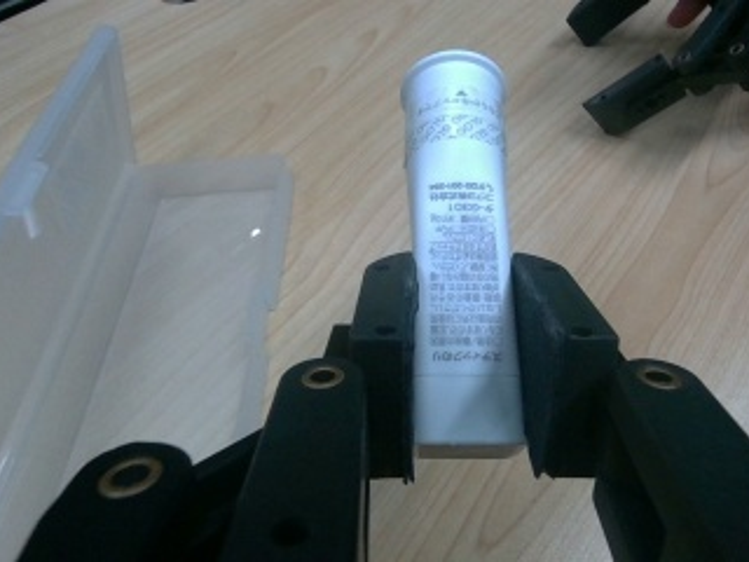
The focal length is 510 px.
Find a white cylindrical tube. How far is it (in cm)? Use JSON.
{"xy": [466, 385], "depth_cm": 9.2}
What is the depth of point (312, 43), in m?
0.325
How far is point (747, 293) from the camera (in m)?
0.199
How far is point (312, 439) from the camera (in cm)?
6.1
